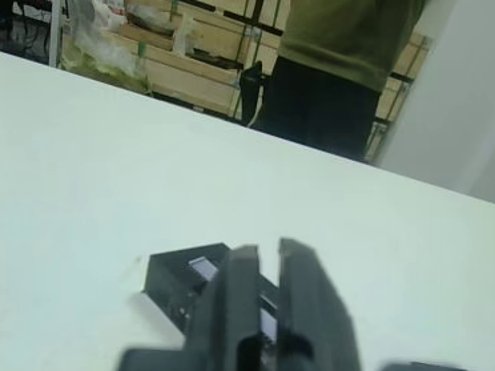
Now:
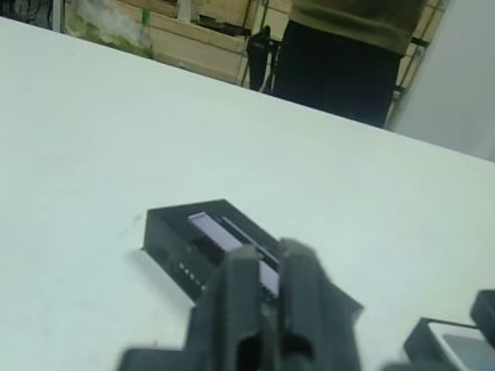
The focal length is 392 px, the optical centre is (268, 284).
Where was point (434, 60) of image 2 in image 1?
[419, 95]
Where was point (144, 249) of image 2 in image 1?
[145, 292]
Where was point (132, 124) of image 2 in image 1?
[131, 163]
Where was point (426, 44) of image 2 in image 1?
[410, 80]
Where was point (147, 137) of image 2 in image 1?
[145, 177]
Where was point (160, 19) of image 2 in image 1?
[155, 51]
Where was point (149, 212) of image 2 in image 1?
[151, 256]
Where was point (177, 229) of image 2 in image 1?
[178, 274]
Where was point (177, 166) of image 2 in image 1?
[175, 206]
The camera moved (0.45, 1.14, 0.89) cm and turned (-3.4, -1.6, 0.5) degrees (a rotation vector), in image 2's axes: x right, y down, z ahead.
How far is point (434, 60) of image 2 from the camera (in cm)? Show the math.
Match in image 1: (419, 95)
Lens distortion: small
With the camera's turn undone = (419, 95) rotated by (3.4, 1.6, -0.5) degrees = (435, 62)
Disparity in y = 62 − 60 = 2 px, too small to triangulate
Depth ≈ 228.8 cm
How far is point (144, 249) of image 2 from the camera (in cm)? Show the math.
Match in image 1: (145, 292)
Lens distortion: small
With the camera's turn undone = (145, 292) rotated by (3.4, 1.6, -0.5) degrees = (157, 270)
Disparity in y = 270 − 249 = 21 px
Pixels from centre = 270 − 284 = -14 px
Depth = (focal length × move down − pixels from centre × move ahead) ÷ disparity = (392 × 1.14 − (-14) × 0.89) ÷ 21 = (446.88 − (-12.46)) ÷ 21 = 459.34 ÷ 21 = 21.9 cm
